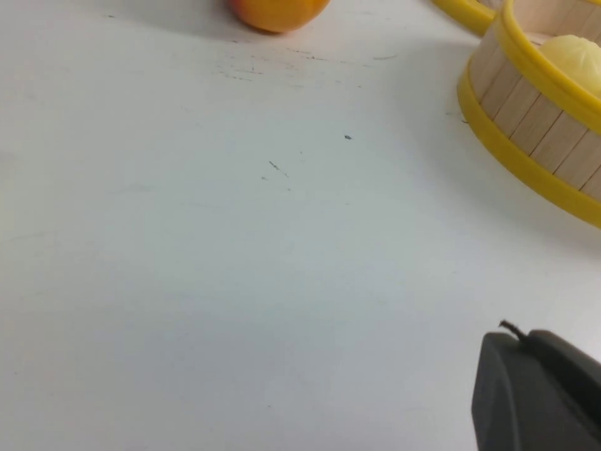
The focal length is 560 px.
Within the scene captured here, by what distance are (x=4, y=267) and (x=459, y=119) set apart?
30.6 cm

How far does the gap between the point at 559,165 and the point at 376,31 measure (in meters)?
0.188

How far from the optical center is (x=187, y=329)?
0.221 meters

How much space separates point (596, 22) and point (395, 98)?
0.215 m

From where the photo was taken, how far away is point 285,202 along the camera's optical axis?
289mm

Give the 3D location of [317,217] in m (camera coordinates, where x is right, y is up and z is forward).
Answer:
(0.008, 0.004, 0.287)

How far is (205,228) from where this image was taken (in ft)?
0.852

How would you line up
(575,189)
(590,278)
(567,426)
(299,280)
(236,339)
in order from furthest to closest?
1. (575,189)
2. (590,278)
3. (299,280)
4. (236,339)
5. (567,426)

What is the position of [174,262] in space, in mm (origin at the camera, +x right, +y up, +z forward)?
(-54, -16, 242)

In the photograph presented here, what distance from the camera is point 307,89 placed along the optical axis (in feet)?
1.208

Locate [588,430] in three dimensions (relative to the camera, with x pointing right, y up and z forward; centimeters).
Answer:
(4.4, -3.1, 8.6)

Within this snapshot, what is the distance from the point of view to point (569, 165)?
34.9cm

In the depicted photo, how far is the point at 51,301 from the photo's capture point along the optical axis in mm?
212

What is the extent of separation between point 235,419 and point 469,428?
0.096m

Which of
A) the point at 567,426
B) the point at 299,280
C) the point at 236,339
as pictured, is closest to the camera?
the point at 567,426

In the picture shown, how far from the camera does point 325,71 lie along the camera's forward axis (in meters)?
0.392

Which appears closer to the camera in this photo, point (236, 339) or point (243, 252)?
point (236, 339)

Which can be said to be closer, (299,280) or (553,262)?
(299,280)

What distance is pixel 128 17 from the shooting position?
363mm

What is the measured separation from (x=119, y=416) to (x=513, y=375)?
14.0cm

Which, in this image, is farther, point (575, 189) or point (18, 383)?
point (575, 189)

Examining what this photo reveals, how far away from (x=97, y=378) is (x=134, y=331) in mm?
23

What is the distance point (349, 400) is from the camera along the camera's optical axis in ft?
0.725
